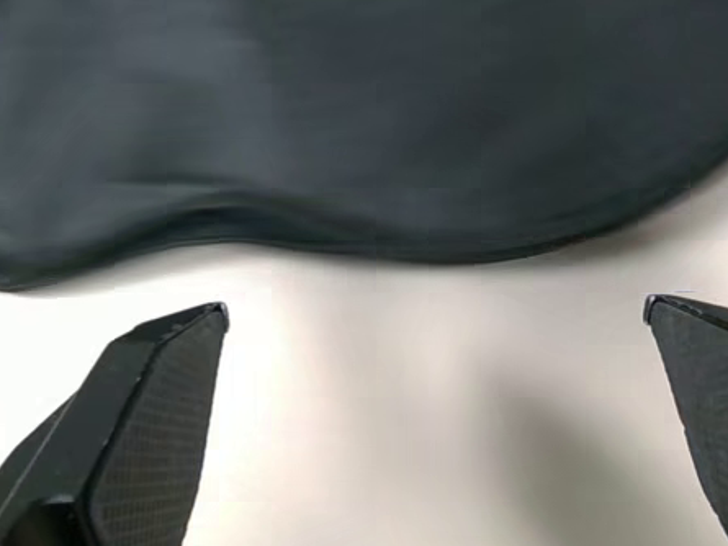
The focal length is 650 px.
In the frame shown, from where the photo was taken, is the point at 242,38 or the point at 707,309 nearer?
the point at 707,309

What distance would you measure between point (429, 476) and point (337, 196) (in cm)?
7.6

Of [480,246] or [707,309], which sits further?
[480,246]

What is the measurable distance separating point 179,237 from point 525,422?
0.10 meters

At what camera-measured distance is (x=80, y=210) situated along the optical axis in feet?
0.62

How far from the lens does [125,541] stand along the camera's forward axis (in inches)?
2.56

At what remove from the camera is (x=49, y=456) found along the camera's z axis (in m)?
0.06

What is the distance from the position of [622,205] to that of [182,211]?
118 mm

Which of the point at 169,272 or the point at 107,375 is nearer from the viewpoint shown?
the point at 107,375

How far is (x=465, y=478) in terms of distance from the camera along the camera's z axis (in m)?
0.15

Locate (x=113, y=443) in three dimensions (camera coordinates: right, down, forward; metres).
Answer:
(-0.025, 0.017, 0.064)

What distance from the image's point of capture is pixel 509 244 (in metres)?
0.16

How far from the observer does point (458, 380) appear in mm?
158

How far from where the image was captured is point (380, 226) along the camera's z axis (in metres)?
0.17

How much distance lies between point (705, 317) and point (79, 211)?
166 mm

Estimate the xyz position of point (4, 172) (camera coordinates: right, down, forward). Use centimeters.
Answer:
(-11.3, -3.2, 20.2)

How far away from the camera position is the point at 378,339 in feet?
0.54

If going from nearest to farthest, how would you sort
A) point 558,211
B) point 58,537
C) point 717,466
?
point 58,537, point 717,466, point 558,211

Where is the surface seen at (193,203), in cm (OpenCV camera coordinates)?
(-4.8, -2.0, 18.1)

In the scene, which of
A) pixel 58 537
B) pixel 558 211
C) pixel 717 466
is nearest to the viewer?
pixel 58 537

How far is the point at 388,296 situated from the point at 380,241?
0.048 feet

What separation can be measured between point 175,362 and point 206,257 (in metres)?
0.10

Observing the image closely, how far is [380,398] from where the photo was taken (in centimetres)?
15.8
